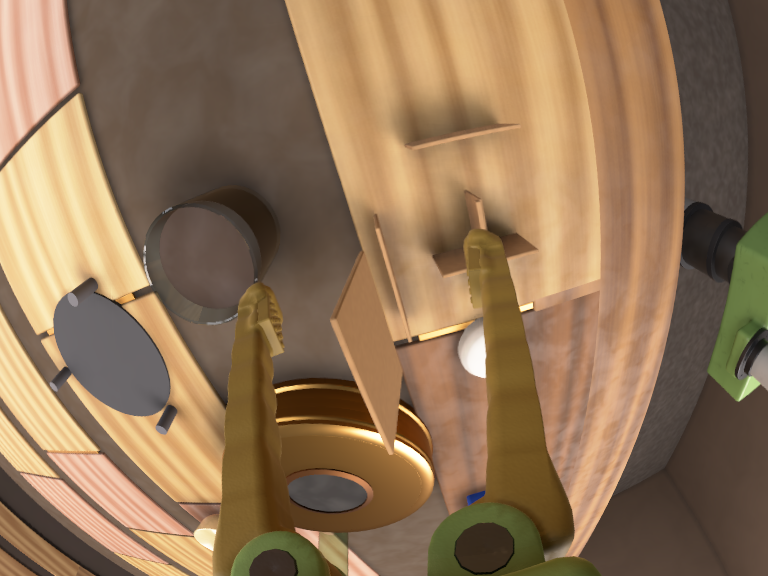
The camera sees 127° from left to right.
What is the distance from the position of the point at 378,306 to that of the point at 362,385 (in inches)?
2.59

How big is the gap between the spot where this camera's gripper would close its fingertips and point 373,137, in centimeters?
13.4

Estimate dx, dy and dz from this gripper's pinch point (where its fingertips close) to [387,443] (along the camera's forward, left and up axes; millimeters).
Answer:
(4, -9, -91)

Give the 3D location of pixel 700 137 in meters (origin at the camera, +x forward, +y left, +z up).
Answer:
(0.920, -1.322, 0.629)

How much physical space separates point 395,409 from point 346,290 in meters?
0.09

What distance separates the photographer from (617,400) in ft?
1.34

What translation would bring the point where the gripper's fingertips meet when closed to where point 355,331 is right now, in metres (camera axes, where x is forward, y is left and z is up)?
(-0.011, 0.006, -0.026)

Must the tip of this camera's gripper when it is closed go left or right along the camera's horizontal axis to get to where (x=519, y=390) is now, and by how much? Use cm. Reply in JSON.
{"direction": "right", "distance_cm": 3.8}

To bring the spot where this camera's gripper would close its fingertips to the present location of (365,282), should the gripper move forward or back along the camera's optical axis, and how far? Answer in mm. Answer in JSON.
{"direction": "forward", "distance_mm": 21}

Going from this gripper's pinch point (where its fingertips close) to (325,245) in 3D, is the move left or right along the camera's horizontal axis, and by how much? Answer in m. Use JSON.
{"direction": "left", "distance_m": 0.043}

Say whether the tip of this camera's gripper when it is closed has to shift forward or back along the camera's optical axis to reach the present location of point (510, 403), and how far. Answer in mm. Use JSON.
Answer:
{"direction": "back", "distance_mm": 103}

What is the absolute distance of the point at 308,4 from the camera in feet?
0.65

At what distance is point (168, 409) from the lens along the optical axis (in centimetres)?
35.1

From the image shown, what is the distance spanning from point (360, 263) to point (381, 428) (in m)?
0.09

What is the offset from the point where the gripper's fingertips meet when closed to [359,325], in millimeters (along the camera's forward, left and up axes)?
(-4, 5, -24)

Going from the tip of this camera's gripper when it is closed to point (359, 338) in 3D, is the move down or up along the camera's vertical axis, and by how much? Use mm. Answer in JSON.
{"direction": "down", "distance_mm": 30}

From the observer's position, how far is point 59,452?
0.43 meters

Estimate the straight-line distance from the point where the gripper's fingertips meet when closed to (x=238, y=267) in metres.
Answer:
0.12

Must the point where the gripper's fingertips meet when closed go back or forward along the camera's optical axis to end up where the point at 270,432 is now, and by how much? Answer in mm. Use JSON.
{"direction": "back", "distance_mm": 88}

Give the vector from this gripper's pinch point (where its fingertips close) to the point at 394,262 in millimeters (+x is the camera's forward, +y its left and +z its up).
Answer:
(123, -16, 16)
